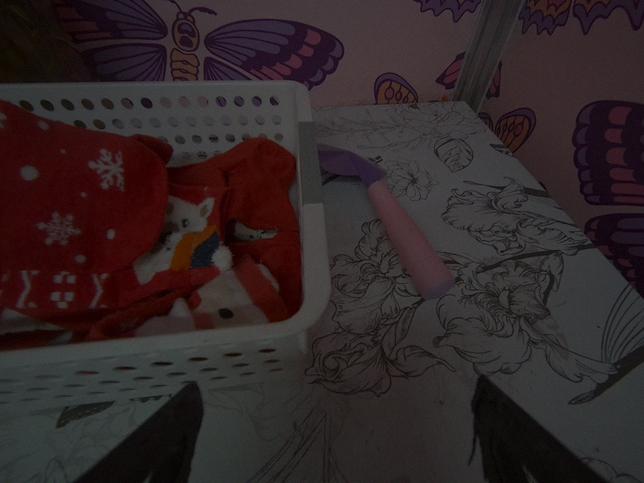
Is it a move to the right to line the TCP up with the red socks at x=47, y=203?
Nope.
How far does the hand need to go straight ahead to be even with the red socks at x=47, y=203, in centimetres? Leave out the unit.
6.7
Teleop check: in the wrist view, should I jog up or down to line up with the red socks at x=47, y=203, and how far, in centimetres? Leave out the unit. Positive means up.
4.2
